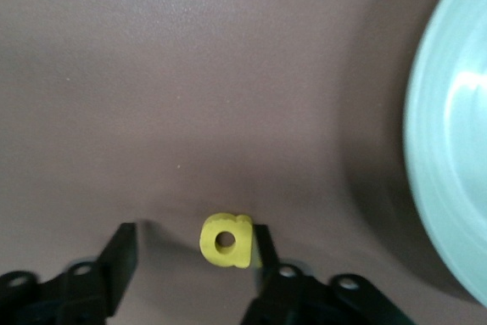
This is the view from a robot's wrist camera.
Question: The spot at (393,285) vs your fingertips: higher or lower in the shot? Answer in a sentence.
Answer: In the shot, the spot at (393,285) appears lower than the fingertips.

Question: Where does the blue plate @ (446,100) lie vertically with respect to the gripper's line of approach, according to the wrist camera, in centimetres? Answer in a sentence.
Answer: Viewed through the wrist-mounted camera, the blue plate is displaced vertically from the gripper's boresight by 7.2 cm up.

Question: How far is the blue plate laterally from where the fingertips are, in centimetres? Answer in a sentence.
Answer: The left/right displacement of the blue plate relative to the tool tip is 10.5 cm right.

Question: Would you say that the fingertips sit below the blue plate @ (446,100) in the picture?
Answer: Yes.

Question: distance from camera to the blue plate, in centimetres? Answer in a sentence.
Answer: The camera sees the blue plate at a depth of 13.4 cm.

